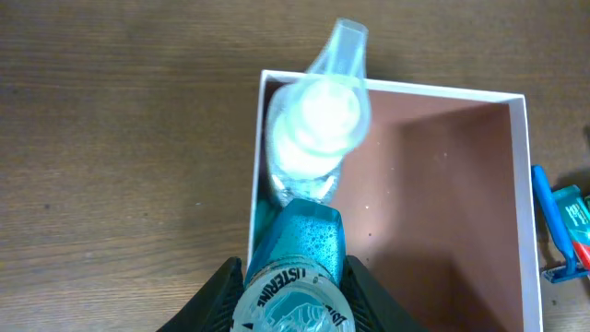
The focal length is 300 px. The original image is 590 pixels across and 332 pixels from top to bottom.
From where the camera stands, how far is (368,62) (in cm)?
30.9

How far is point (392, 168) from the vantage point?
295 mm

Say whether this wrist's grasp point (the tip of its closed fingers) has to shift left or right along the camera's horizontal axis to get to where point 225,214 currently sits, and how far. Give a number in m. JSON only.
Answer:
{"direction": "left", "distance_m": 0.063}

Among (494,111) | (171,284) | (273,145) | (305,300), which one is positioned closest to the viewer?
(305,300)

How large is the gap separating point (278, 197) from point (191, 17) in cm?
22.1

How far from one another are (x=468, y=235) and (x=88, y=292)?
33.2 centimetres

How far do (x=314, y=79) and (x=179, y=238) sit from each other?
20.6cm

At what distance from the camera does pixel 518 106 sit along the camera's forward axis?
21.6 centimetres

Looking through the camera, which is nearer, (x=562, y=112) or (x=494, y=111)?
(x=494, y=111)

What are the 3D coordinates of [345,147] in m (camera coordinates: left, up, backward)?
(-0.020, 0.008, -0.122)

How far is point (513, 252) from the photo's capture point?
0.219 m

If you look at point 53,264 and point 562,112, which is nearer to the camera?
point 53,264

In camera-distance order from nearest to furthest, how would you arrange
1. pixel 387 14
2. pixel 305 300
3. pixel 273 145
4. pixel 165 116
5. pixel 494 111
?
pixel 305 300 < pixel 273 145 < pixel 494 111 < pixel 165 116 < pixel 387 14

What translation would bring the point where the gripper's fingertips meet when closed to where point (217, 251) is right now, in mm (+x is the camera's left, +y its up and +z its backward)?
(69, -41, -170)

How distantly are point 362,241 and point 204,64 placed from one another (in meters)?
0.228

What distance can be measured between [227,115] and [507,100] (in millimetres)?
231

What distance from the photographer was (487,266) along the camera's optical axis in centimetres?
24.3

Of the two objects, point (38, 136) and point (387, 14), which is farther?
point (387, 14)

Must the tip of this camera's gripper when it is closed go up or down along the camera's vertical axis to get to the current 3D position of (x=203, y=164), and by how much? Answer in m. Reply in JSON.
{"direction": "up", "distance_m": 0.036}

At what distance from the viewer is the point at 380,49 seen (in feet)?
1.028

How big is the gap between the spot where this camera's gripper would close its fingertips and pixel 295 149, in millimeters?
71

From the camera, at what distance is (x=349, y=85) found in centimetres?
12.0

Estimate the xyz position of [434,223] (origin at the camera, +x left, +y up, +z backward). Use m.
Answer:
(-0.136, -0.056, -0.291)

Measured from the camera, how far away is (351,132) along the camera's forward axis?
0.394ft

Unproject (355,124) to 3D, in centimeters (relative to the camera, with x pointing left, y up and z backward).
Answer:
(-2.4, 1.7, -12.0)

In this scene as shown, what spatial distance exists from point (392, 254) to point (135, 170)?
0.815ft

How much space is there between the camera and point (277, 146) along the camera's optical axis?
16.1 cm
